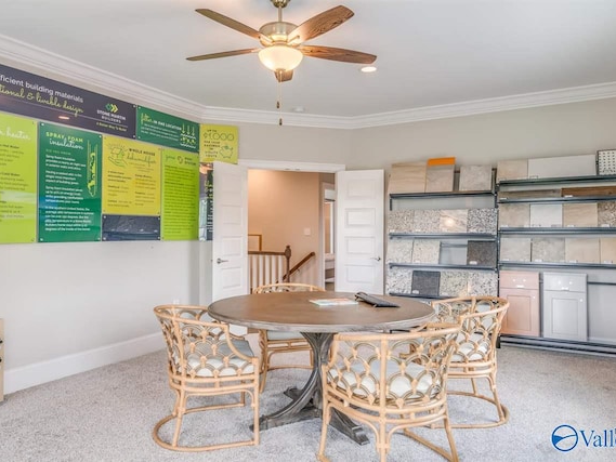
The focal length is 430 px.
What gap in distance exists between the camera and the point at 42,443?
8.13 feet

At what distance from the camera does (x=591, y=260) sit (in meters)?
4.22

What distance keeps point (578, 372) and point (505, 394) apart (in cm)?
99

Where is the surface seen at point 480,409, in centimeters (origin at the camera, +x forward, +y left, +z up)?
(292, -116, -120)

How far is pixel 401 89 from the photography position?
439cm

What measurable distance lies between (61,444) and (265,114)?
3.89 m

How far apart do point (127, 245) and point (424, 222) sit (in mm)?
3168

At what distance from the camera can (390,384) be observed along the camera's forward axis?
2.01 m

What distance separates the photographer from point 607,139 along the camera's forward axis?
4.31m

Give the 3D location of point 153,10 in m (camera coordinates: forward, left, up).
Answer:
(2.87, 1.02, 1.46)

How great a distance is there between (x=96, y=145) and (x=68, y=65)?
0.69 meters

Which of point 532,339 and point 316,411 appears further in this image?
point 532,339

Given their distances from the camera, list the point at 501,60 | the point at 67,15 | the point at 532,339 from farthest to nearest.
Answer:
the point at 532,339 → the point at 501,60 → the point at 67,15

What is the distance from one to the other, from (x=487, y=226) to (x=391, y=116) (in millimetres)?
1744

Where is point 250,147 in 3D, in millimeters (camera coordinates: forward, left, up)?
(5229, 691, 1005)

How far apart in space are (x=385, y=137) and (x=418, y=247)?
1.43 m

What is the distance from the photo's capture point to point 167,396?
3.18 metres

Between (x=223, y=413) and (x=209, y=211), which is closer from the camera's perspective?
(x=223, y=413)

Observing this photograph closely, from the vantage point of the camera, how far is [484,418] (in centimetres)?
278

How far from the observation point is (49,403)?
3083 mm

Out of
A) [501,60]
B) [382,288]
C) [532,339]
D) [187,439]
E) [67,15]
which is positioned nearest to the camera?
[187,439]

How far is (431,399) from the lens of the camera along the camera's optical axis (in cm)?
208

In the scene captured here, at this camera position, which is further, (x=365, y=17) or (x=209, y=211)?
(x=209, y=211)
